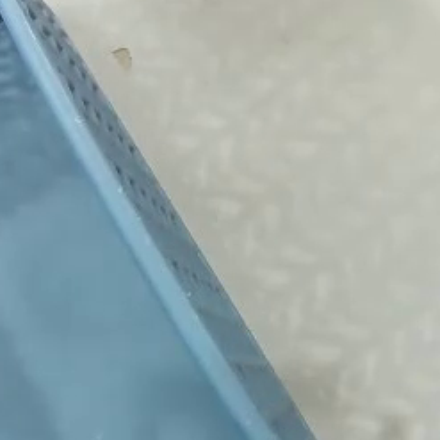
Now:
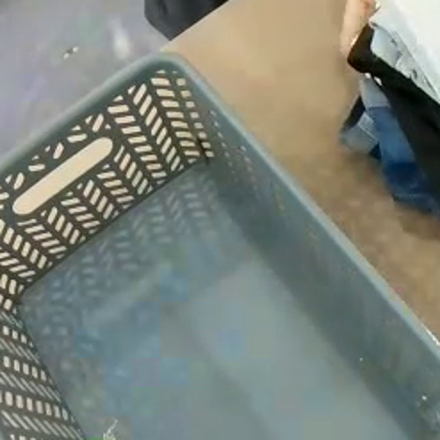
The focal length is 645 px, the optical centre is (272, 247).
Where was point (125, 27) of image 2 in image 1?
out of view
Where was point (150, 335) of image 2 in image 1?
out of view
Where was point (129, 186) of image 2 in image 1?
out of view
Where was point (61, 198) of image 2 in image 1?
out of view
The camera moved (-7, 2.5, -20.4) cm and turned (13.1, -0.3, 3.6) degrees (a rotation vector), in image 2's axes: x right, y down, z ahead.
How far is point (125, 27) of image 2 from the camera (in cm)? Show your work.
Same point in image 1: out of view, so can't triangulate
Depth by eye ≈ 178.7 cm
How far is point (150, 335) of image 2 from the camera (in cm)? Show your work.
Same point in image 1: out of view, so can't triangulate
Depth by eye ≈ 46.7 cm
